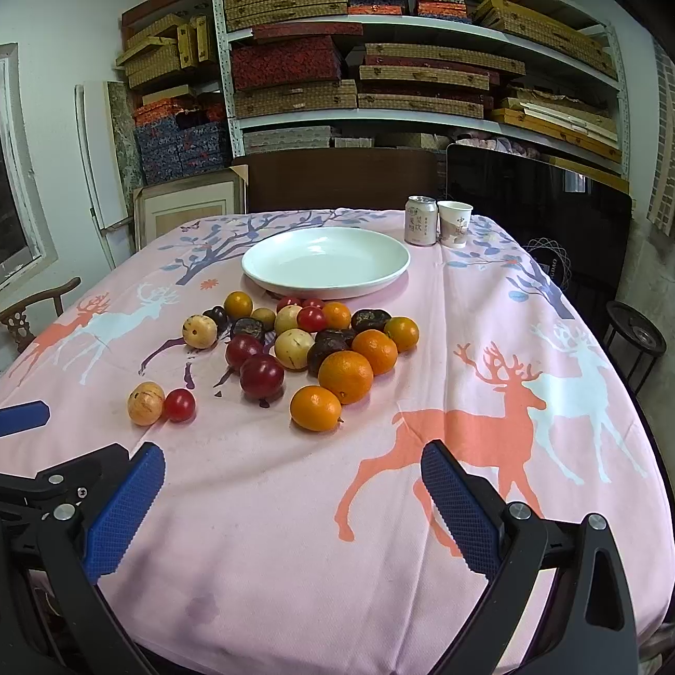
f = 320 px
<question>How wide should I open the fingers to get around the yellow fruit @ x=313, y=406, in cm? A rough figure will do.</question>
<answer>Approximately 4 centimetres.</answer>
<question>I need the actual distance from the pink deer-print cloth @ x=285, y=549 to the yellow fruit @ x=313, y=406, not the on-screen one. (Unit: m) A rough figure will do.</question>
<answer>Approximately 0.11 metres.</answer>
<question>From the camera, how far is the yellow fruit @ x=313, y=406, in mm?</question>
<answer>Approximately 250 millimetres.</answer>
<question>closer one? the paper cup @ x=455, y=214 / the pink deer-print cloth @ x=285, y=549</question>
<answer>The pink deer-print cloth.</answer>
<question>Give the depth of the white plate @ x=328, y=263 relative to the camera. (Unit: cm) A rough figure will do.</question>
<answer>Approximately 51 centimetres.</answer>
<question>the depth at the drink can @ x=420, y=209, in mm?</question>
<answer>Approximately 519 millimetres.</answer>
